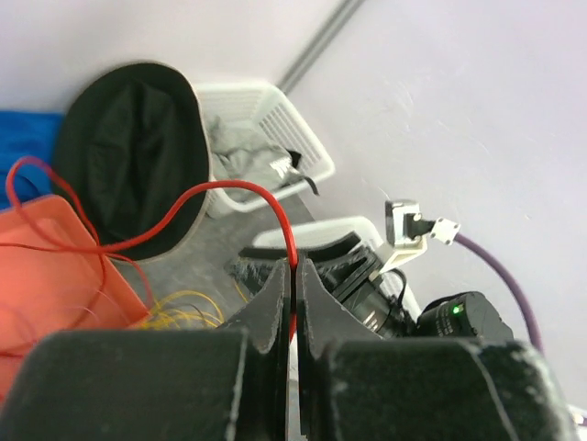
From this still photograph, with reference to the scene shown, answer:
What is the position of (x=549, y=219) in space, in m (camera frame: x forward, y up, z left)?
(0.610, 0.005, -0.431)

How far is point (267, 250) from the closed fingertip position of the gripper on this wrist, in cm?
21.9

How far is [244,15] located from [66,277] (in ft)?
1.625

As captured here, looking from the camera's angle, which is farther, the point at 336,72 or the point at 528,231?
the point at 336,72

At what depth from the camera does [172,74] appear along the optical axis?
0.517 m

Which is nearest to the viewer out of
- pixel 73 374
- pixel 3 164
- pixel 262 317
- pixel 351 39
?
pixel 73 374

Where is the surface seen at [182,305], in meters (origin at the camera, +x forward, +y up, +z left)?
(0.550, -0.128, 0.179)

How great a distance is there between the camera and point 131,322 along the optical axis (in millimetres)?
482

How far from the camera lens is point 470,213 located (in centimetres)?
68.6

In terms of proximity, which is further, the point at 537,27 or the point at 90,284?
the point at 537,27

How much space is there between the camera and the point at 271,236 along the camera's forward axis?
59.4 centimetres

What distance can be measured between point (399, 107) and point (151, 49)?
464 millimetres

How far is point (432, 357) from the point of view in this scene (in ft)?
0.105

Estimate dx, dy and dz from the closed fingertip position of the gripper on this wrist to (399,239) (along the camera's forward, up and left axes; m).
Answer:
(0.166, 0.003, -0.090)

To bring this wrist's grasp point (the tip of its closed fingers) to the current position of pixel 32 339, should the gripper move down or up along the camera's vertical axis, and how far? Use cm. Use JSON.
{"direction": "down", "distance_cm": 11.9}

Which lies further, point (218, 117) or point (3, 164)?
point (218, 117)

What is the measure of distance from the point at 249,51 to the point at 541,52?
50.4 cm

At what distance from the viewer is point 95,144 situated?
498mm

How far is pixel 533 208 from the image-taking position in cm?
62.1

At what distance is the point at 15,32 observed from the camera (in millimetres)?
428

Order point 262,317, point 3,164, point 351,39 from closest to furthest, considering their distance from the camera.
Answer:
point 262,317 → point 3,164 → point 351,39

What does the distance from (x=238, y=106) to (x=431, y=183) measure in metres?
0.449

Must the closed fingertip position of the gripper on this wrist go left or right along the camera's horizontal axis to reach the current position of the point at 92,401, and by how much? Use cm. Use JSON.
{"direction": "left", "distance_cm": 1.6}

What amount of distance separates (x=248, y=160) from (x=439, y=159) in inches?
14.62

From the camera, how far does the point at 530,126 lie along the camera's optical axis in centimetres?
59.6

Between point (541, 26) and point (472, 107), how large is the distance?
148 mm

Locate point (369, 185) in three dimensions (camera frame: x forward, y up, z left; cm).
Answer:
(80.0, 8.2, -15.7)
